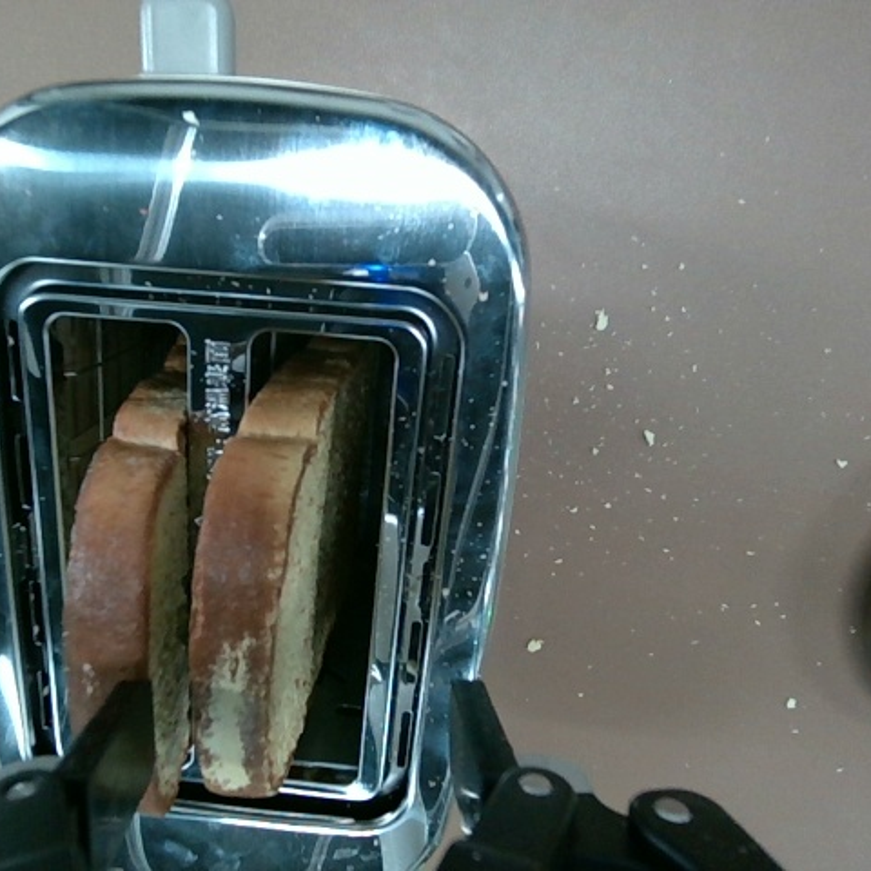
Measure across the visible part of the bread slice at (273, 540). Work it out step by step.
Physical span ~ 11.4 cm
Opposite edges: (230, 794), (308, 345)
Apparent span = sqrt((308 - 230)**2 + (794 - 345)**2) = 456 px
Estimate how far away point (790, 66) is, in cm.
30.1
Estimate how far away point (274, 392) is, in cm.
17.3
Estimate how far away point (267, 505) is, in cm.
14.6
